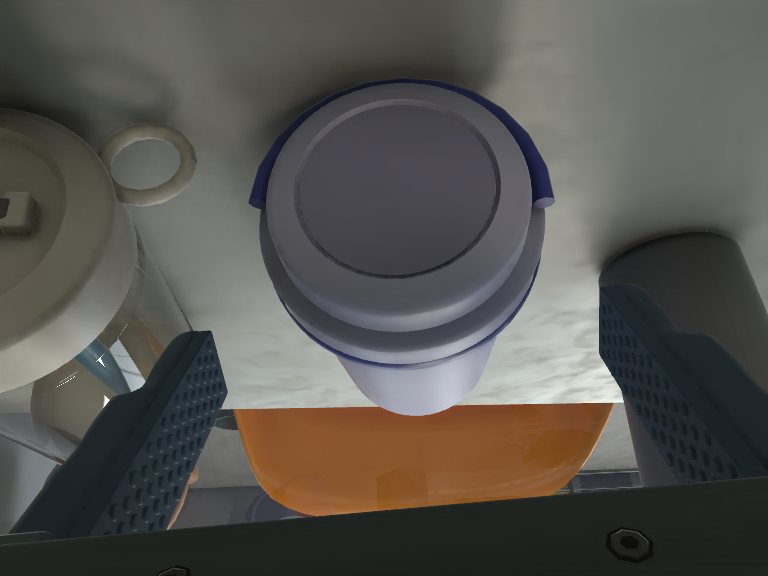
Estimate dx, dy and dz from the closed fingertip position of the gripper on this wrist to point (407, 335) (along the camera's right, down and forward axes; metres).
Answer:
(0.000, -0.003, -0.018)

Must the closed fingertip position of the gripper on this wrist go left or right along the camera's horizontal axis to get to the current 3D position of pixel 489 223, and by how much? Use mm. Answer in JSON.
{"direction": "right", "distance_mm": 18}

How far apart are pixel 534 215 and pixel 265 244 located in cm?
6.8

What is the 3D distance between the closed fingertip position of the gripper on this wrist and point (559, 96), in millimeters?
85

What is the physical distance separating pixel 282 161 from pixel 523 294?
69 mm

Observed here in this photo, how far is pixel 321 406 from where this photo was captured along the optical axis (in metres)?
0.457

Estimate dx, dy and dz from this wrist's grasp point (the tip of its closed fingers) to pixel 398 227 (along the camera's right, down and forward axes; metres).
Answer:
(-0.002, -0.028, -0.021)

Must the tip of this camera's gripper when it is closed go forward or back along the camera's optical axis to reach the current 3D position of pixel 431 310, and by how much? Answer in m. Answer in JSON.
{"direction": "back", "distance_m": 0.027}

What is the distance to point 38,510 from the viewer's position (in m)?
0.103

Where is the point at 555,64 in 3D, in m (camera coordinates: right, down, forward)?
(0.047, -0.061, 0.168)

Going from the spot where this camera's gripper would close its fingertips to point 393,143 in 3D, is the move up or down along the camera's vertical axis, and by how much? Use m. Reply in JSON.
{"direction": "up", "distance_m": 0.049}

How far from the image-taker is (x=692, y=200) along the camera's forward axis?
236 mm

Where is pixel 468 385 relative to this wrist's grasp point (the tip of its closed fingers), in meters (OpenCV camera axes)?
(0.026, 0.023, 0.072)

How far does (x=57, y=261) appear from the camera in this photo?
14.5 centimetres

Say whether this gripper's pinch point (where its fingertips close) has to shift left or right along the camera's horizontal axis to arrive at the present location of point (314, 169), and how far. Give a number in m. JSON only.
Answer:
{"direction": "left", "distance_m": 0.023}

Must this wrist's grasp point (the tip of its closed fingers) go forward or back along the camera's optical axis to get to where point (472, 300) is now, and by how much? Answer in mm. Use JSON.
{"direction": "back", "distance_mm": 23}

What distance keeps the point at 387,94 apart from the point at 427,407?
12.7 centimetres

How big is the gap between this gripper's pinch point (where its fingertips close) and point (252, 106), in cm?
7.9

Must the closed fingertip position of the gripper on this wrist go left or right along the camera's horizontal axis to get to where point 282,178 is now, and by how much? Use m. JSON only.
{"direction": "left", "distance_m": 0.030}

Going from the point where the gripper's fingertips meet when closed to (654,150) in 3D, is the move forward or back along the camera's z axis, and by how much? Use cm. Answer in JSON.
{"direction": "forward", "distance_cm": 4.2}
